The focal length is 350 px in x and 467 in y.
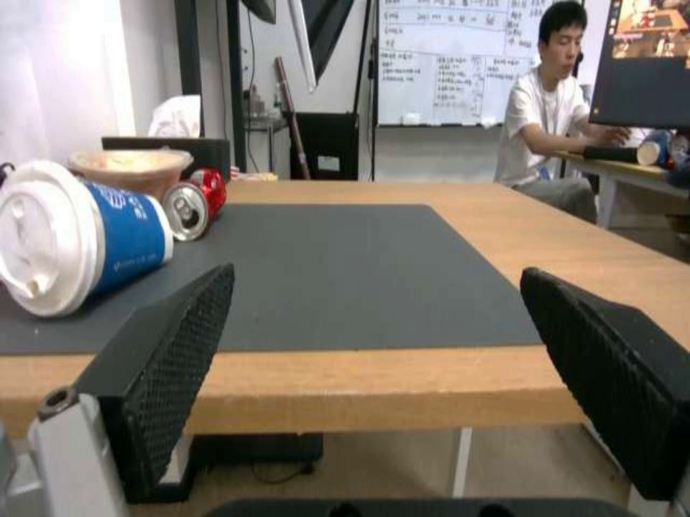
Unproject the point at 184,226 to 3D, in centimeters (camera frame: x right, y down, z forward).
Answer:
(-20.1, -3.0, 42.8)

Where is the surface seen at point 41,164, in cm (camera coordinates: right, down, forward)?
(-23.1, -5.4, 25.9)

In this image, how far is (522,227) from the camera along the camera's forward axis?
1.630 ft

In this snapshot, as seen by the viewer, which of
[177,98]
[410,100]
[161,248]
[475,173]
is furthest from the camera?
[475,173]

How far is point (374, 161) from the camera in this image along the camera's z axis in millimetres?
2857

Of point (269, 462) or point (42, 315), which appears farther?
point (269, 462)

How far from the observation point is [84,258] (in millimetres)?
254

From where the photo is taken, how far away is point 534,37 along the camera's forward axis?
2463 mm

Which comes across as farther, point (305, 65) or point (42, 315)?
point (305, 65)

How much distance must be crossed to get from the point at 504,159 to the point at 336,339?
191.9 cm

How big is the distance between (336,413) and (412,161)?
2.83 metres

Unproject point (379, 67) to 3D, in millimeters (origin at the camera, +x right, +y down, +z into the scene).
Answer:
(219, -1006, 2437)

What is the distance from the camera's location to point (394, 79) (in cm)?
246.3

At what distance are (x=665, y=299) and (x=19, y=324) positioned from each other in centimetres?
53.3

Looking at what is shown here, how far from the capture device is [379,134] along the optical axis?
281.9cm

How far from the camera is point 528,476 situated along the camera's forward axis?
3.739 feet

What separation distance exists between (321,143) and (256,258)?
246.4 centimetres

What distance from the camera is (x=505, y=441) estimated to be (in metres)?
1.26

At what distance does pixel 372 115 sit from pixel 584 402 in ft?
8.56

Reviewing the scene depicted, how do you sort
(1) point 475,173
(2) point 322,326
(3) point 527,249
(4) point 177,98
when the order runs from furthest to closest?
(1) point 475,173, (4) point 177,98, (3) point 527,249, (2) point 322,326

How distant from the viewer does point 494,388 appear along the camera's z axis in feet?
0.68

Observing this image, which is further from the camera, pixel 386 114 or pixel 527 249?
pixel 386 114

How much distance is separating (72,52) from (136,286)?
650 millimetres
